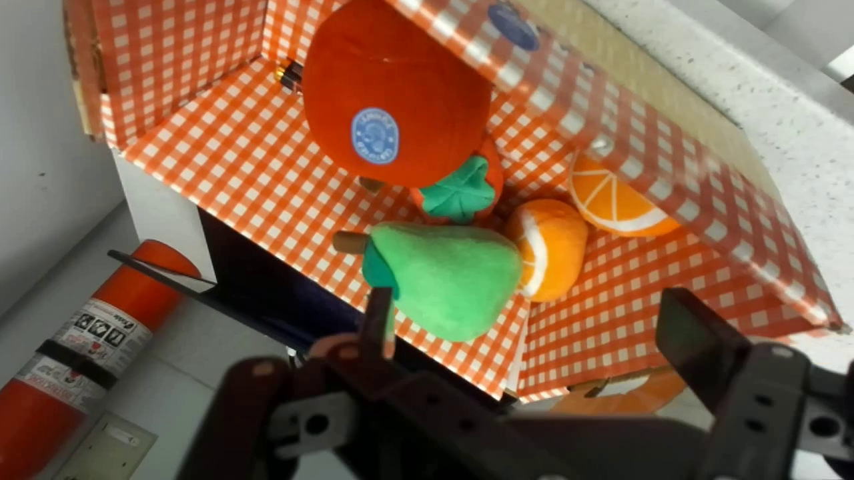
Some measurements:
End to end, the green pear spans about 85 mm.
The picture puts the green pear at a depth of 252 mm.
Edge to edge, the green pear spans 60 mm.
